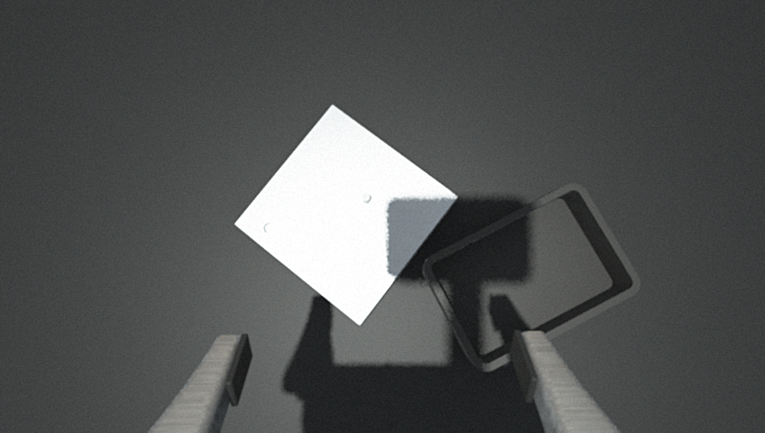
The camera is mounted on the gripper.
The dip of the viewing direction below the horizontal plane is 81 deg.
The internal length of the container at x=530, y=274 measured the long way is 78 millimetres.
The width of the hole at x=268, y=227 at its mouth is 6 millimetres.
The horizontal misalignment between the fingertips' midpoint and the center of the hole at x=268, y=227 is 76 millimetres.
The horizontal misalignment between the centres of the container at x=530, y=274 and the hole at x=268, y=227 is 127 millimetres.
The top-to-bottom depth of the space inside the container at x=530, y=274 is 20 millimetres.
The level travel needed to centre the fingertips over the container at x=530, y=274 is 67 millimetres.
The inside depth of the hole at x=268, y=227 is 4 millimetres.
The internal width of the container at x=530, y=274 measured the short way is 50 millimetres.
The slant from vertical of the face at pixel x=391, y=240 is 90 deg.
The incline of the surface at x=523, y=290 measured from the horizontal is 0 deg.
